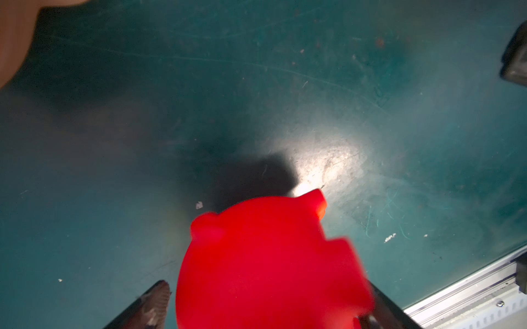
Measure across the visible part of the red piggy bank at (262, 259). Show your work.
True size ≈ 9.2 cm
Edge pixels: (184, 259), (358, 259)
Size in pixels = 358 − 184 = 174 px
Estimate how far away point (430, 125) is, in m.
0.151
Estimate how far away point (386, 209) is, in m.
0.178
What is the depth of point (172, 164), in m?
0.135
